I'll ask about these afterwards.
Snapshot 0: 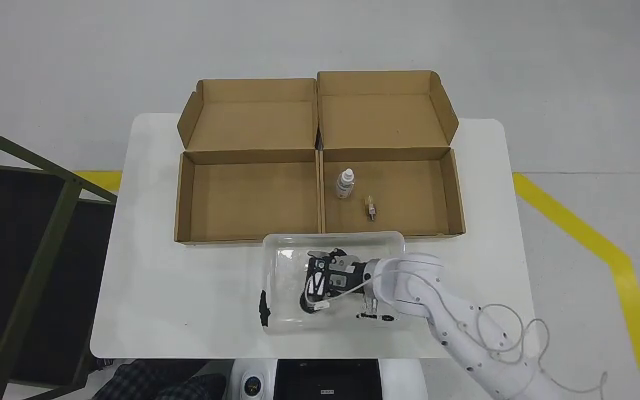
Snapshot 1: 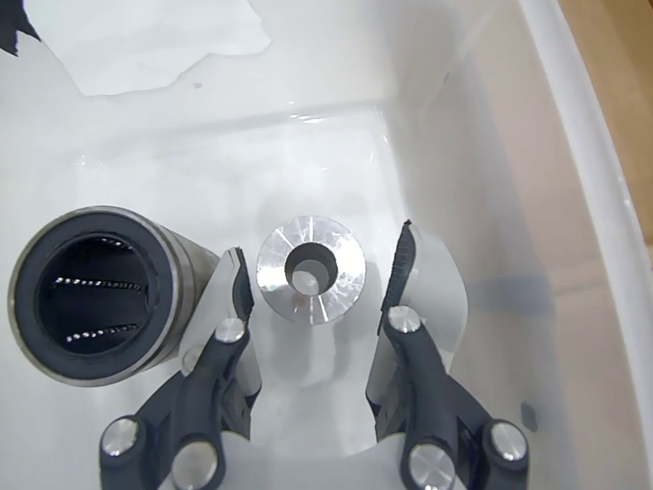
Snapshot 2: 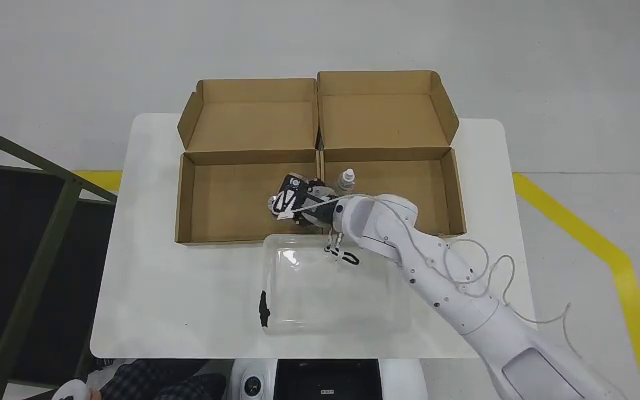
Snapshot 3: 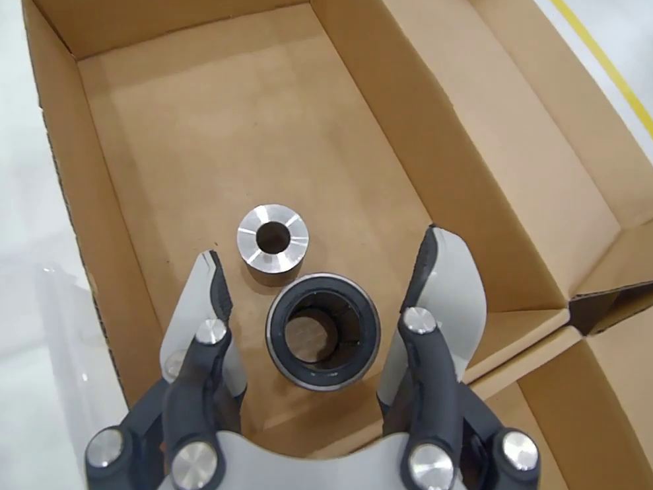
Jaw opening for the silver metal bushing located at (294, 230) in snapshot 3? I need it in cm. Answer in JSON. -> {"answer_cm": 3.8}
